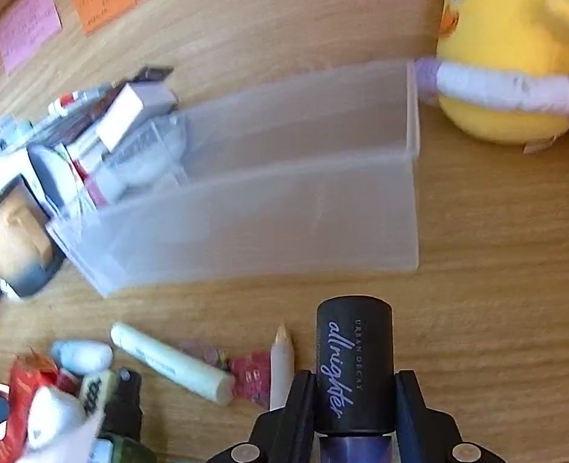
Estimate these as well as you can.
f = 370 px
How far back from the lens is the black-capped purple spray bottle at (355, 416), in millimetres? 93 millimetres.
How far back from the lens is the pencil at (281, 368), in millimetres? 164 millimetres.
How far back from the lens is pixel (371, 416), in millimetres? 93 millimetres.
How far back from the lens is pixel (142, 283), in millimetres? 272 millimetres.
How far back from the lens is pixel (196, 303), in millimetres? 237 millimetres.
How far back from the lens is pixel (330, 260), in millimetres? 204 millimetres.
